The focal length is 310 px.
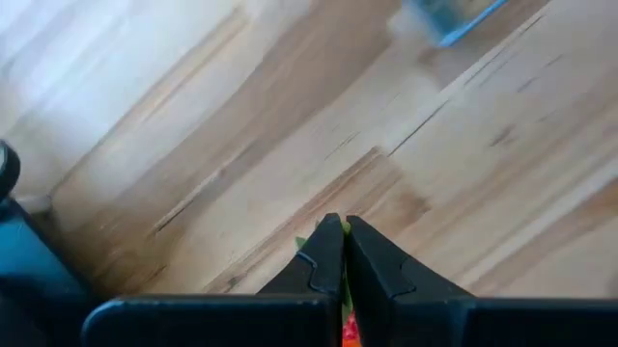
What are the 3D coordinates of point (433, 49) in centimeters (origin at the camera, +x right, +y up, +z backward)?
(6.0, 6.3, -15.4)

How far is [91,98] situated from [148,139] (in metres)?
0.038

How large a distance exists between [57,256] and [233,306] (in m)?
0.167

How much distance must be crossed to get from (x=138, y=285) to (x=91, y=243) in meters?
0.036

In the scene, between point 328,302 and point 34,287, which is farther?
point 34,287

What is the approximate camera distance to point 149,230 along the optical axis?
0.173m

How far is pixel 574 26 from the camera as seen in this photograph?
0.489 ft

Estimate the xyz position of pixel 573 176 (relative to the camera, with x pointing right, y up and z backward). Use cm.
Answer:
(13.2, 0.0, -15.6)

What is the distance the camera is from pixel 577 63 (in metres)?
0.150

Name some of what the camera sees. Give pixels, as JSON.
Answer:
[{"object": "small red fruit", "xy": [350, 327]}]

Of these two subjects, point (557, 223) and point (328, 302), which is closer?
point (328, 302)

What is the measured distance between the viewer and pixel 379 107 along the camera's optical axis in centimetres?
15.8

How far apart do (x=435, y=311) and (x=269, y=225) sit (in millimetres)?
133

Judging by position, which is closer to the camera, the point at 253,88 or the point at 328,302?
the point at 328,302

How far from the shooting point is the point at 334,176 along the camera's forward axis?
0.163 meters

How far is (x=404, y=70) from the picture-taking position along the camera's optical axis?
0.512ft

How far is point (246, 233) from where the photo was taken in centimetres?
16.9

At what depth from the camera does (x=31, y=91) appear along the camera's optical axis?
16.9 centimetres
